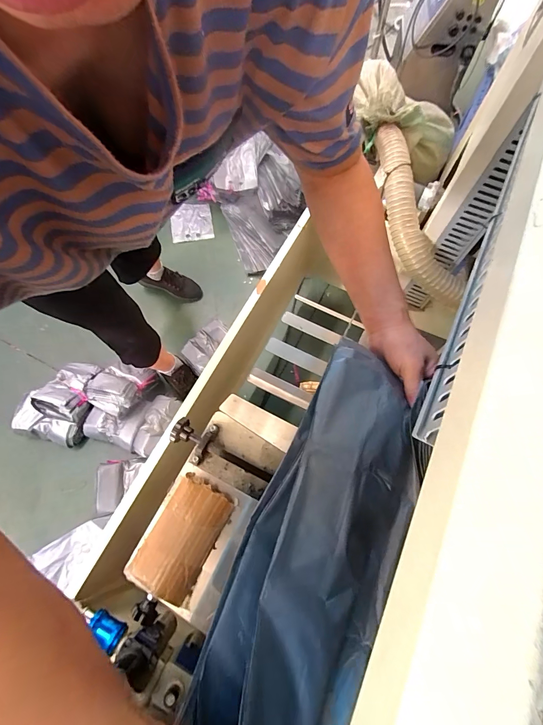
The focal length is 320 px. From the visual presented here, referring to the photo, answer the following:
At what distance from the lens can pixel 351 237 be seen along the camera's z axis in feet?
1.226

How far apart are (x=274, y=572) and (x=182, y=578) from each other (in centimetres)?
23.8

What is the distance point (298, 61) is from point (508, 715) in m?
0.375

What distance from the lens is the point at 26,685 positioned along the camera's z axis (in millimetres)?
170

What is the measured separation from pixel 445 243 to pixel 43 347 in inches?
51.95

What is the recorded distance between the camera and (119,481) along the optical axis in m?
0.945

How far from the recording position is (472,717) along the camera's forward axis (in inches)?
4.52

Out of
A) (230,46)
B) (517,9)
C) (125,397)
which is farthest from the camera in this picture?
(517,9)

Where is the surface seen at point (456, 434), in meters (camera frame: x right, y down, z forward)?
(0.096, 0.038, 0.167)

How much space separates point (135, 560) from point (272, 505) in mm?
275

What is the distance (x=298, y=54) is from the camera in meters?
0.234

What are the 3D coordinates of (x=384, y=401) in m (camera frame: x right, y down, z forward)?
(0.118, 0.041, 0.337)

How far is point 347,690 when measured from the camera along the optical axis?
25.9 cm

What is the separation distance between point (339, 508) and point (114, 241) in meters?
0.318

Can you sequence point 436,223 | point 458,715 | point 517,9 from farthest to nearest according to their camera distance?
1. point 517,9
2. point 436,223
3. point 458,715

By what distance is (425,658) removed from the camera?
0.122 metres

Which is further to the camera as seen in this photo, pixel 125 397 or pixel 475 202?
pixel 125 397

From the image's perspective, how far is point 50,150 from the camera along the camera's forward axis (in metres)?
0.186

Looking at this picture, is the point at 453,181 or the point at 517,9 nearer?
the point at 453,181

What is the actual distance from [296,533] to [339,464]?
0.070 metres

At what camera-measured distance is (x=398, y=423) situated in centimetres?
33.0

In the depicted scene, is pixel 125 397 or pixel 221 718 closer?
pixel 221 718

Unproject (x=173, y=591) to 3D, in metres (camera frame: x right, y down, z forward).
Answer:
(-0.130, 0.302, 0.424)
